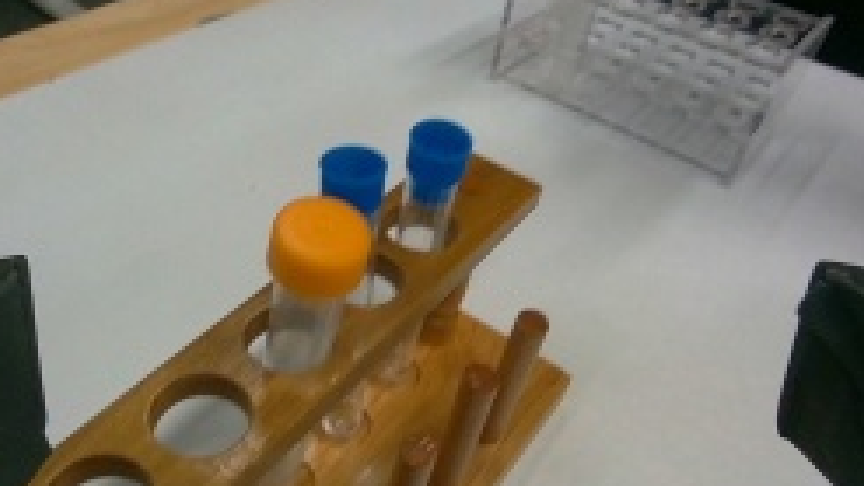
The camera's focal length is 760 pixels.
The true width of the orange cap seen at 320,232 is 20 millimeters.
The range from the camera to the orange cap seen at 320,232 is 157 millimeters.
